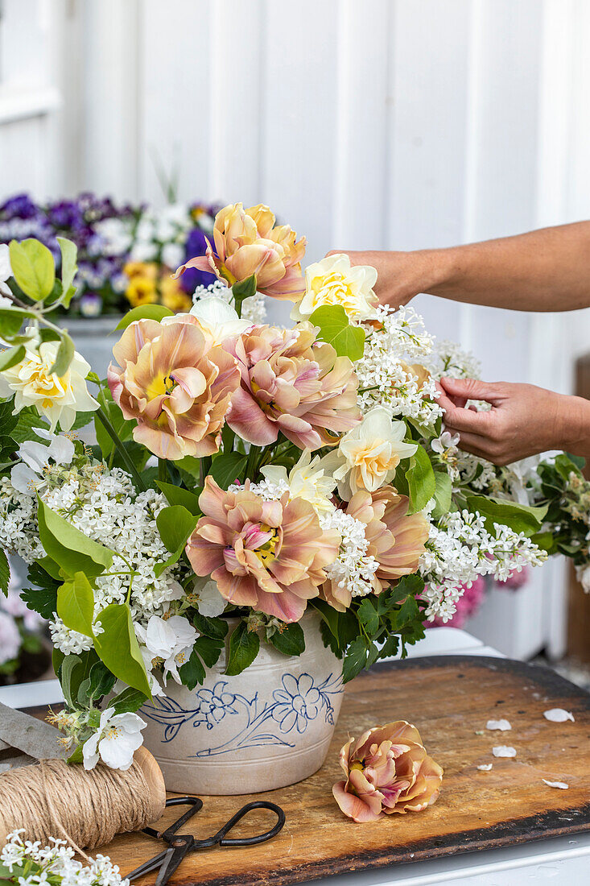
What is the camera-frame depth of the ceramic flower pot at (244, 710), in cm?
189.3
